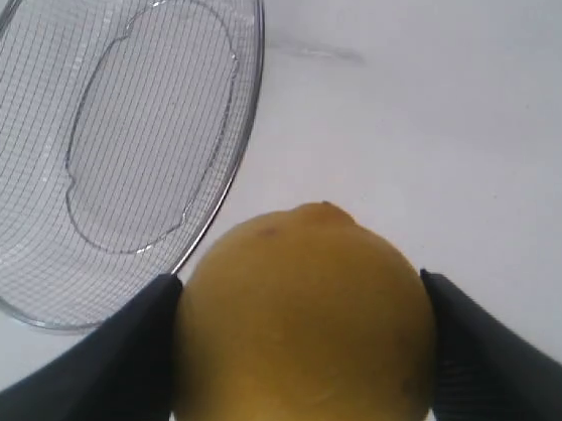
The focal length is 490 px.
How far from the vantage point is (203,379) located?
91 millimetres

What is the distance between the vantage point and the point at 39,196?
404 mm

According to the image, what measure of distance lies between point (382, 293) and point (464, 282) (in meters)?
0.247

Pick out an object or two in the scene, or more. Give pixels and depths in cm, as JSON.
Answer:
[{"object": "lemon", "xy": [301, 325], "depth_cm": 8.6}, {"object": "basket", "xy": [245, 129], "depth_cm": 31.5}]

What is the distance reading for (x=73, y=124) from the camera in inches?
16.14

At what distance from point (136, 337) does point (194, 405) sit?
0.054 feet

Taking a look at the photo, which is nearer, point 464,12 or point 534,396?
point 534,396

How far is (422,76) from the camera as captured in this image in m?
0.337

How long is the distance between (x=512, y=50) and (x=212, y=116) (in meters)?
0.218

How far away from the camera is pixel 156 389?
9.8 cm

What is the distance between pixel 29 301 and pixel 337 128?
9.63 inches

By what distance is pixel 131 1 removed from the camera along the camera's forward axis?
401 mm

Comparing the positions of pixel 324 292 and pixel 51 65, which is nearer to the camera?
pixel 324 292

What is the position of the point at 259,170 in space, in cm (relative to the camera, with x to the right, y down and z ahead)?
(-1.6, -3.0, 36.9)

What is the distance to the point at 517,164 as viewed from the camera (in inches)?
12.33

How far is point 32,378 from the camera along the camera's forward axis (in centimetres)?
7.7

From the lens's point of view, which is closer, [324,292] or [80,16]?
[324,292]

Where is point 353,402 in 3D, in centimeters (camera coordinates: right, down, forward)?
(1.2, 3.1, 8.4)
